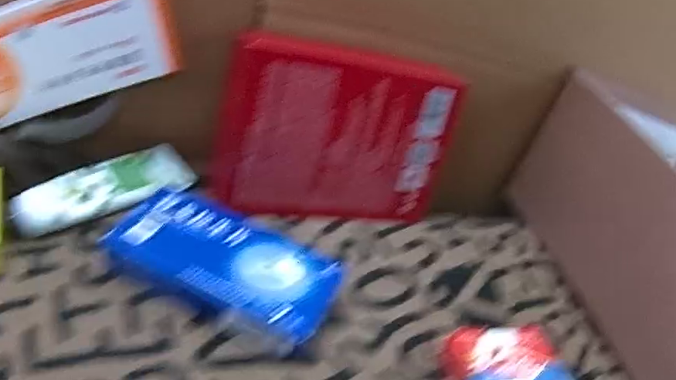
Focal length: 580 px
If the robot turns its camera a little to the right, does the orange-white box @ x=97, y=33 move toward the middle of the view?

No

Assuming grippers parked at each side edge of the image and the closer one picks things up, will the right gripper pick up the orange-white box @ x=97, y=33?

No

